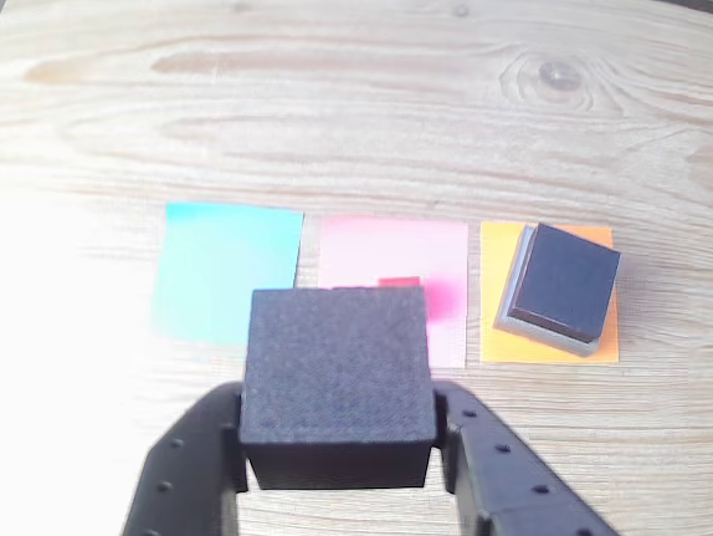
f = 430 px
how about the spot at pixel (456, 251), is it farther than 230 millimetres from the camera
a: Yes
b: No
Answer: a
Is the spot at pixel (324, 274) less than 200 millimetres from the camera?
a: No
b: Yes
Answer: a
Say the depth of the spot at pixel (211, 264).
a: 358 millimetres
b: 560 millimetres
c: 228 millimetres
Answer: a
